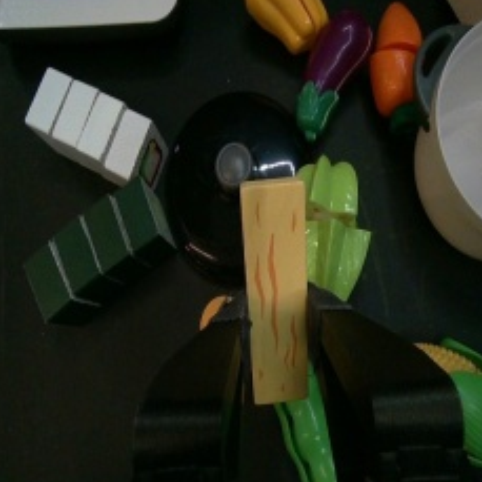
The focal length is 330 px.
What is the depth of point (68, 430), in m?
0.23
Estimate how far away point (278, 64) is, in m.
0.27
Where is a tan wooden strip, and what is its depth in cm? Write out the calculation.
Position in the image: (272, 285)
Endpoints: (247, 291), (306, 291)
Apparent span = 306 − 247 = 59 px
Real span ≈ 2.2 cm
Depth = focal length × real span ÷ apparent span = 330 × 2.2 ÷ 59 = 12.3 cm
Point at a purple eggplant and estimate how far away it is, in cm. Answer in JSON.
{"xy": [335, 53], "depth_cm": 23.0}
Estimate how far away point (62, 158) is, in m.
0.27
